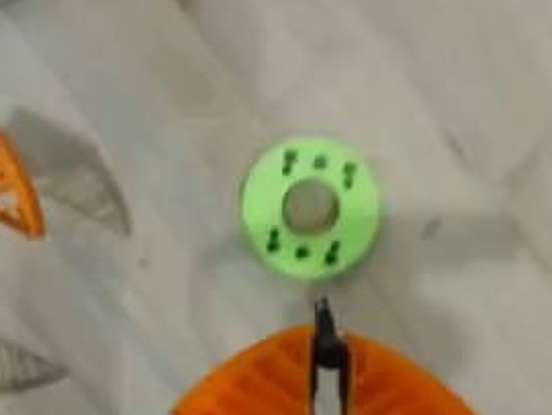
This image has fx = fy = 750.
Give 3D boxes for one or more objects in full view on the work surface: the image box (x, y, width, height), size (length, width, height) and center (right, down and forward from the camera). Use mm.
- green and yellow object: [241, 137, 139, 145], [89, 85, 21], [23, 1, 491] mm

